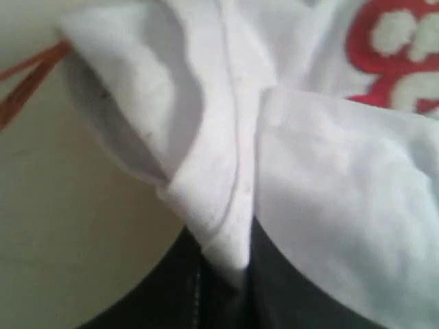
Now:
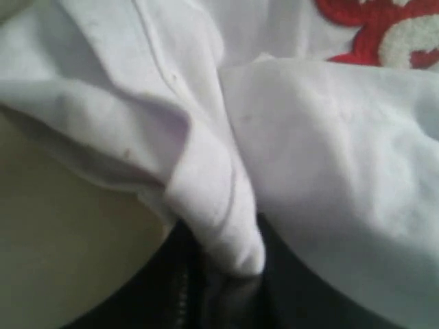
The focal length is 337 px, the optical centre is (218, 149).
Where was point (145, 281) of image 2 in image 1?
on the gripper
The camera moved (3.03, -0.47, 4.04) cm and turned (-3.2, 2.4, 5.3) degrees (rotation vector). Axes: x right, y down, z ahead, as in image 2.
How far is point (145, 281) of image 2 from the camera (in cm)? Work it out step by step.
Same point in image 1: it moves with the camera, so can't triangulate
Depth by eye ≈ 7.6 cm
